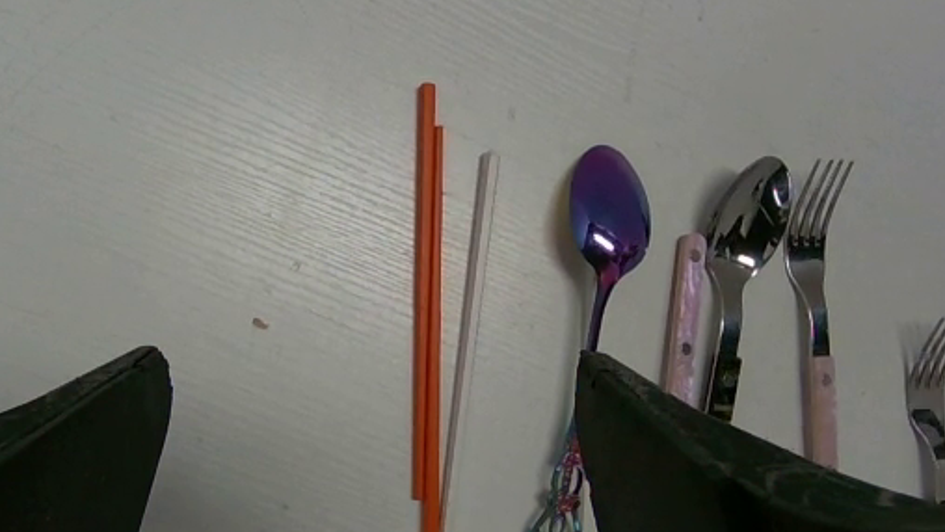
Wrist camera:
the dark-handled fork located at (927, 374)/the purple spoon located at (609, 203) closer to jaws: The purple spoon.
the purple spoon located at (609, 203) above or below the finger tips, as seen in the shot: Above.
